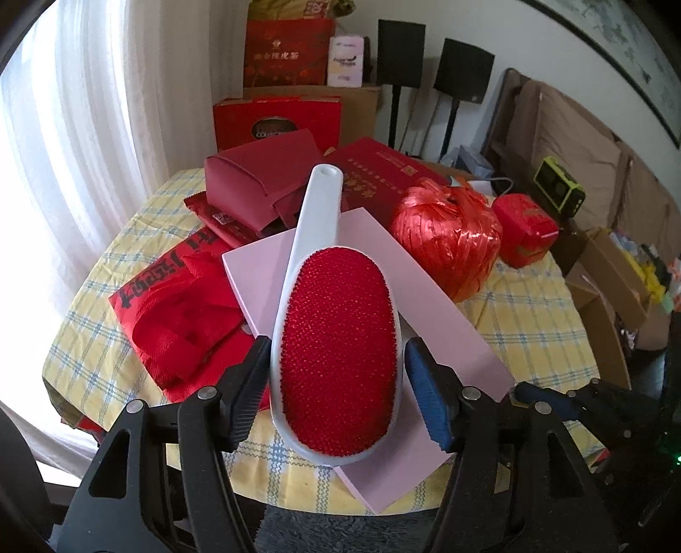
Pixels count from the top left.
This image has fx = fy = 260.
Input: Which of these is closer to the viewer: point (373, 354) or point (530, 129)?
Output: Point (373, 354).
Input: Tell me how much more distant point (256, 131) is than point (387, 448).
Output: 45.7 centimeters.
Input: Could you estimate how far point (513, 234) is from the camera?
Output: 23.9 centimeters.
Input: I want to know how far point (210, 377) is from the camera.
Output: 14.8 centimeters.
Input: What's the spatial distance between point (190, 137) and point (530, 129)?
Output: 102.0 centimeters.
